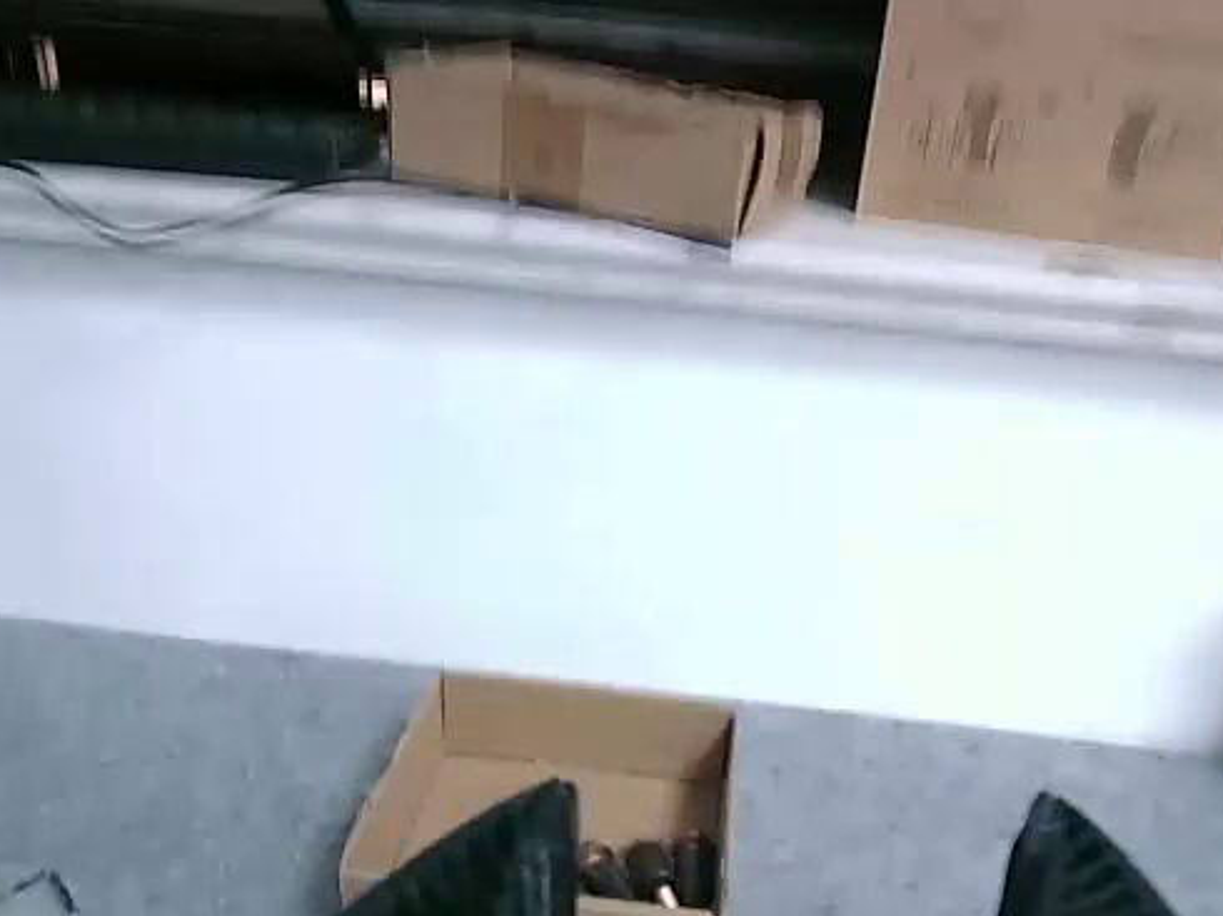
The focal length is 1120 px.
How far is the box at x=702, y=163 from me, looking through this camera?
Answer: Around 491 millimetres.
